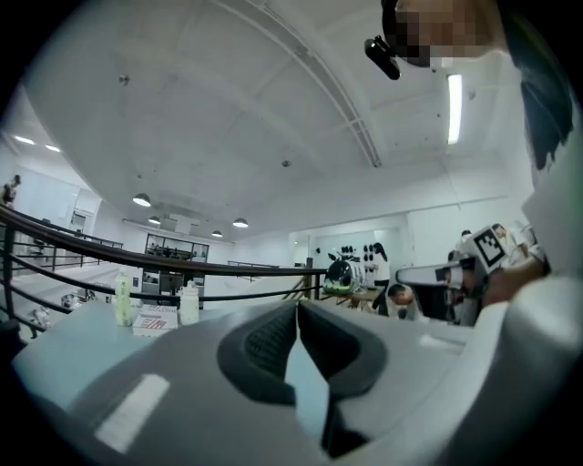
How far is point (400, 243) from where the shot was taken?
4.030 metres

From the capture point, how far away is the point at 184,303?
45.0 centimetres

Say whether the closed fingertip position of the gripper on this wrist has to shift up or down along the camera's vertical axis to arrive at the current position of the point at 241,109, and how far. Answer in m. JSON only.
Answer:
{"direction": "up", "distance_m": 2.327}

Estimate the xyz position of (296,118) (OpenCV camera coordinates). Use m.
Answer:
(0.014, -2.181, 2.210)

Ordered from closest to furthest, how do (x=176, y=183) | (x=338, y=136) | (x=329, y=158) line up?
(x=338, y=136) < (x=329, y=158) < (x=176, y=183)

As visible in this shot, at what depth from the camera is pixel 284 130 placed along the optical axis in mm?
2457

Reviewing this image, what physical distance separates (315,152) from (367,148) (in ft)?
3.962

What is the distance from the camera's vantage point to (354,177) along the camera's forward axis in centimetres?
335.8

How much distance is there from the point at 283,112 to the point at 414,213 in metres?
3.293

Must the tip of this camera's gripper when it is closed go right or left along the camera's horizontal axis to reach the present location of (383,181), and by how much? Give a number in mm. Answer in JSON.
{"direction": "right", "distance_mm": 2077}

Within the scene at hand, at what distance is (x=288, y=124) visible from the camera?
2336mm

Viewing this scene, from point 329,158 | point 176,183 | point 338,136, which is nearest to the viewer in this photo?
point 338,136

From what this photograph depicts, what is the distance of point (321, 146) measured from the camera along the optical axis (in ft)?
9.342

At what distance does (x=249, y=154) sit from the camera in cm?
309.4

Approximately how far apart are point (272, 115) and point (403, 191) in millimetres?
3140

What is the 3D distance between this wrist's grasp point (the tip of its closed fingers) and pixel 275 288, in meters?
3.170

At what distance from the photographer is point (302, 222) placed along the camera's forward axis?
13.870 feet

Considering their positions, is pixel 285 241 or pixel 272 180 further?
pixel 285 241

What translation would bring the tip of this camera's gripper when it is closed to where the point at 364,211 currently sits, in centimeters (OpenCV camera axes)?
(164.9, -53.2, 296.8)

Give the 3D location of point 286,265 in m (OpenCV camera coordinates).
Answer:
(-0.327, 1.199, 4.757)

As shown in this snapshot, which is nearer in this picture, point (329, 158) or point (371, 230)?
point (329, 158)

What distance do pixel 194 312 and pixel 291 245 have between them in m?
4.336

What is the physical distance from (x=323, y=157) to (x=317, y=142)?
0.520 m

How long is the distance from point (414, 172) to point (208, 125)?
15.073 feet

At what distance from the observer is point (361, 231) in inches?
194.01

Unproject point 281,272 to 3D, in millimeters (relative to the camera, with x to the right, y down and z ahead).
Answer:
(-131, 392, 1269)

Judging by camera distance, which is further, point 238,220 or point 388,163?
point 238,220
